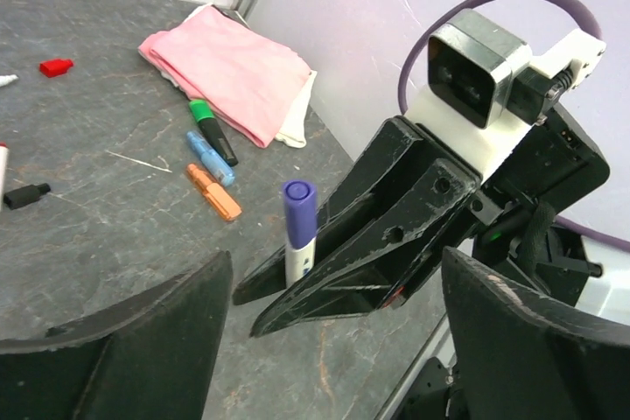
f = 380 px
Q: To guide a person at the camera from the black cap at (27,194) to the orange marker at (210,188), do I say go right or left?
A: right
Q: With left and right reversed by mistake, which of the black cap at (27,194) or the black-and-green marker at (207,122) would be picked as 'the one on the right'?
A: the black cap
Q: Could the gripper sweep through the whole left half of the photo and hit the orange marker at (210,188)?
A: yes
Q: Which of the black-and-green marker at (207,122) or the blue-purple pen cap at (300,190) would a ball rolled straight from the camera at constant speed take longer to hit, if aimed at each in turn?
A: the black-and-green marker
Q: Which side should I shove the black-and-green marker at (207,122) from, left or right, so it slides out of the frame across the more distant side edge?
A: left
